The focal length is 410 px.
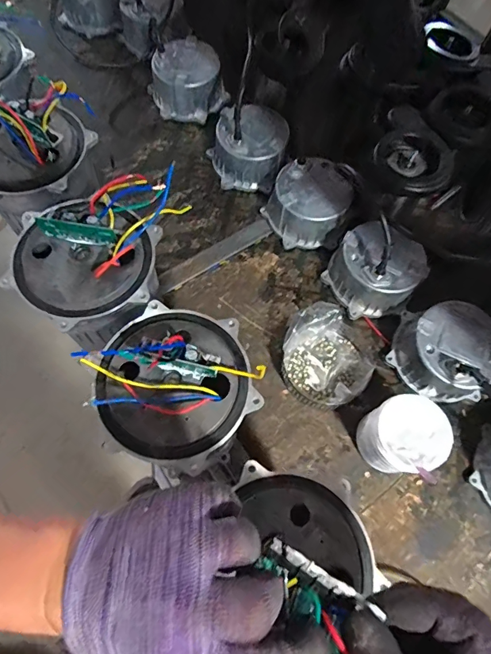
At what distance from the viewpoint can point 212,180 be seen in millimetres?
797

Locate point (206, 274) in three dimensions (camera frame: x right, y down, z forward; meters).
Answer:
(-0.068, -0.092, 0.724)

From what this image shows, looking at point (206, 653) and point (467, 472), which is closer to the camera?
point (206, 653)

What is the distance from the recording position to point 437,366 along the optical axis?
582 millimetres

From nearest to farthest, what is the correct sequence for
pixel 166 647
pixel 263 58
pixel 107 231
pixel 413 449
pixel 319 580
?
pixel 166 647 → pixel 319 580 → pixel 107 231 → pixel 413 449 → pixel 263 58

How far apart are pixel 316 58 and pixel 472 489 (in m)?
0.759

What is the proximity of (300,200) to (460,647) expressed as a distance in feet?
1.999

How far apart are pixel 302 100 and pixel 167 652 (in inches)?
33.88

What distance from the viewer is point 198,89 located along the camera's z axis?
80.3 cm

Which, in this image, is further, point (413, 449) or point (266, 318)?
point (266, 318)

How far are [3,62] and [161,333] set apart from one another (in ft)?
1.495

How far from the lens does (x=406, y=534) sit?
57.9 centimetres

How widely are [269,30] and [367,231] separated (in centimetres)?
39.0

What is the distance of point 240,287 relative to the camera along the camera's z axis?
2.353 feet

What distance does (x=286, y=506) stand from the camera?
1.163ft

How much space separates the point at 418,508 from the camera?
1.934 ft

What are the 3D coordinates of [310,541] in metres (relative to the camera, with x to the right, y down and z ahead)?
(0.054, 0.179, 0.343)

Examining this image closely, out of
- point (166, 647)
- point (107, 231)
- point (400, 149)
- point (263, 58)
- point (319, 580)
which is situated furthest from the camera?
point (263, 58)

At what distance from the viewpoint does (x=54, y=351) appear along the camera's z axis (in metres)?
1.449

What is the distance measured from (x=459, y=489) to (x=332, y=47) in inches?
30.86

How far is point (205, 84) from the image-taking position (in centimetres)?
80.2

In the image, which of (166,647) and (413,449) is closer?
(166,647)

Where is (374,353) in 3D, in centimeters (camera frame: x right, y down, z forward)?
(21.1, 4.4, 66.9)
